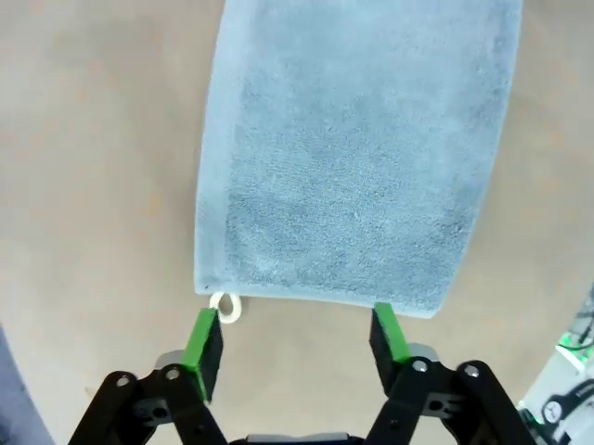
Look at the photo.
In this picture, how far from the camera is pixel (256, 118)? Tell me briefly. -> Close to 7.2 in.
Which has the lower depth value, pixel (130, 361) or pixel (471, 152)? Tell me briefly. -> The closer one is pixel (471, 152).
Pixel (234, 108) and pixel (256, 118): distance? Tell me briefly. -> It's about 0.6 in.
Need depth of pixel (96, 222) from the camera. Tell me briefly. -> It's 7.8 in away.
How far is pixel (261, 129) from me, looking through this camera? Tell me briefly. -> Its depth is about 7.3 in.
